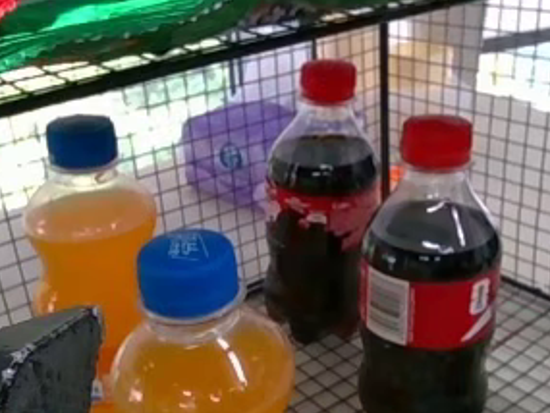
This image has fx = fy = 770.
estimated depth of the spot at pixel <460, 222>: 306mm
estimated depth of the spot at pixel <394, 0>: 215mm
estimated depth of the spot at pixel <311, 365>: 410mm
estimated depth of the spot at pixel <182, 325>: 213mm
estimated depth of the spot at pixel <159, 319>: 213mm
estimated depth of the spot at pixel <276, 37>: 239mm
